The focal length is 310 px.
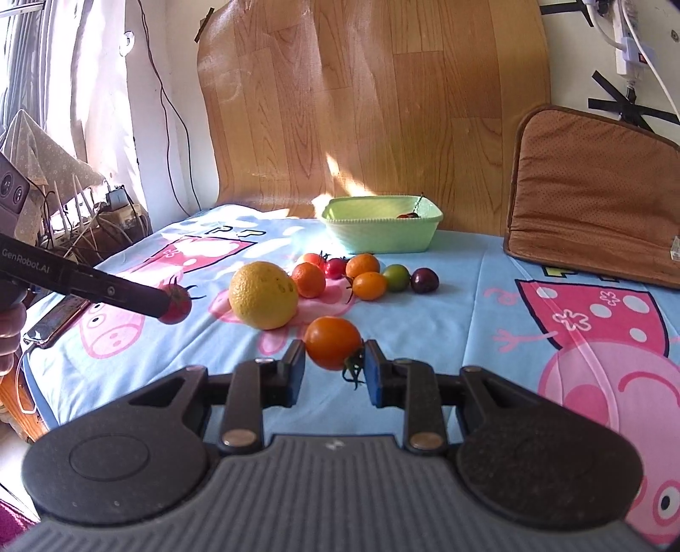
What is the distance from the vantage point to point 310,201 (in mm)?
682

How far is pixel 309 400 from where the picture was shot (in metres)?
0.215

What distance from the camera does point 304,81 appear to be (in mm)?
559

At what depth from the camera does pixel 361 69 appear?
49.3 centimetres

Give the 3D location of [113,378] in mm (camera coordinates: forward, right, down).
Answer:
(239, -210, 103)

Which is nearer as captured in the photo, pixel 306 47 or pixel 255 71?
pixel 306 47

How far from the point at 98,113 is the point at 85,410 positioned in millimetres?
970

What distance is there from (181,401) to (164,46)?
1006 mm

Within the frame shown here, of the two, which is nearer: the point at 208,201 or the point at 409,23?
the point at 409,23

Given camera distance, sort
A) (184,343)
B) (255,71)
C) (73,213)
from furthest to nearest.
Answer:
(73,213), (255,71), (184,343)

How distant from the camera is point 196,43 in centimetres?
62.2

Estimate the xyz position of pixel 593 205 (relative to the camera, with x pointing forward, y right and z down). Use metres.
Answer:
(0.393, 0.445, -0.114)

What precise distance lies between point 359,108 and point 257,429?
1.920 feet

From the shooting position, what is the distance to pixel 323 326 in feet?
0.476

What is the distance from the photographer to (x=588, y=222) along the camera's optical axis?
1.336ft

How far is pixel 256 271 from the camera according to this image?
28.1 centimetres

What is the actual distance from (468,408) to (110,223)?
2.919 feet

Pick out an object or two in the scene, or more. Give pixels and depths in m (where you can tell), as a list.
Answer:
- wood-pattern sheet [383, 98]: 0.500 m
- red tomato [177, 304]: 0.185 m
- orange tomato [332, 342]: 0.140 m
- phone [58, 321]
